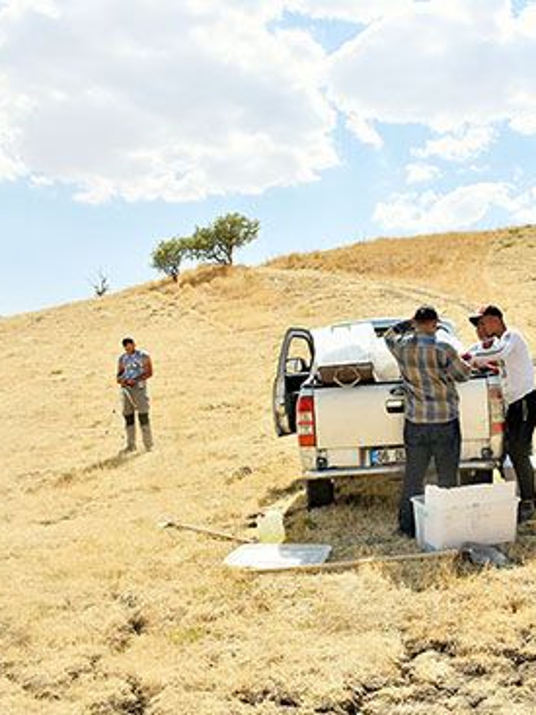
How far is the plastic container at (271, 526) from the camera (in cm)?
746.5
